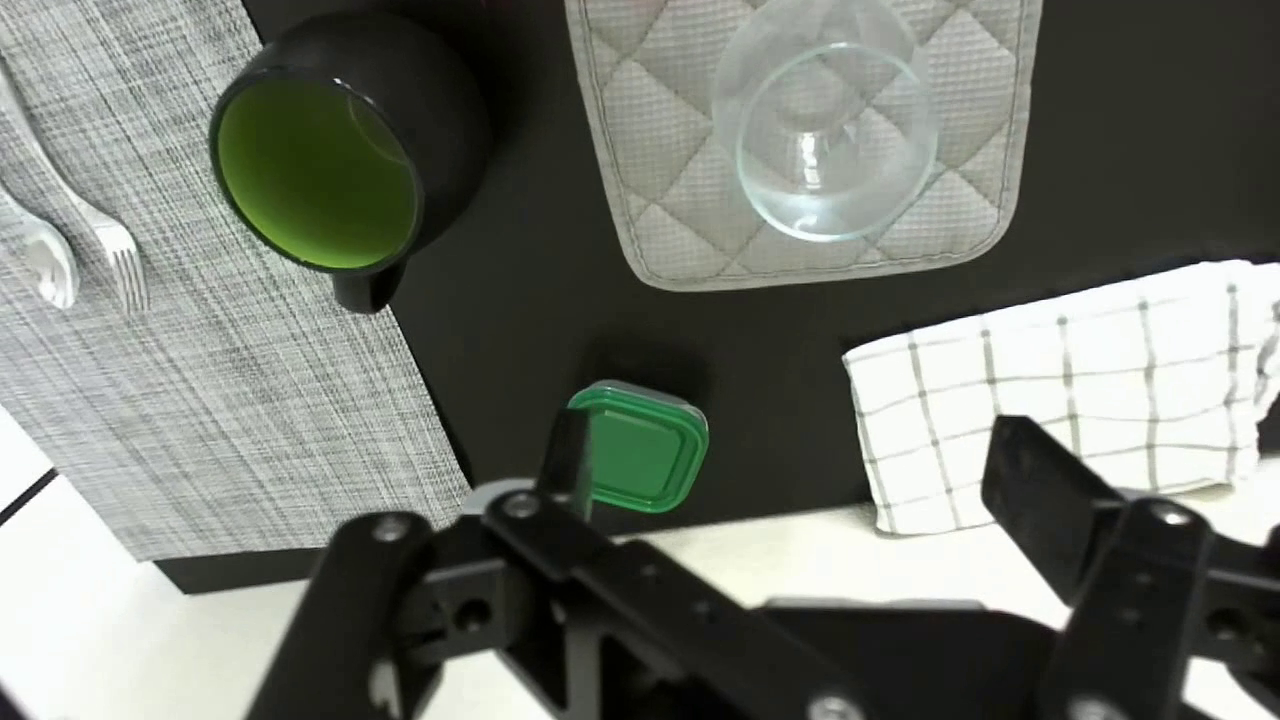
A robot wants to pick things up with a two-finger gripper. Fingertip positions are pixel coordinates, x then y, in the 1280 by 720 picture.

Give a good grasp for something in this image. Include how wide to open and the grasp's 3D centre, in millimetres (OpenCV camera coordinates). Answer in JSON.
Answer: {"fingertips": [[11, 274], [119, 272]], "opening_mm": 76, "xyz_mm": [-366, -57, 464]}

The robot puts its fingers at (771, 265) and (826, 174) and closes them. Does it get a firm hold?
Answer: Yes

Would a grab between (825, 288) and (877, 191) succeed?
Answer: No

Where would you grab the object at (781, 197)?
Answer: [[773, 242], [808, 188]]

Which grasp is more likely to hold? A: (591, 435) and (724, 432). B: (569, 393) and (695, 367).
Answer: A

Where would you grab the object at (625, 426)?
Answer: [[591, 434], [725, 423]]

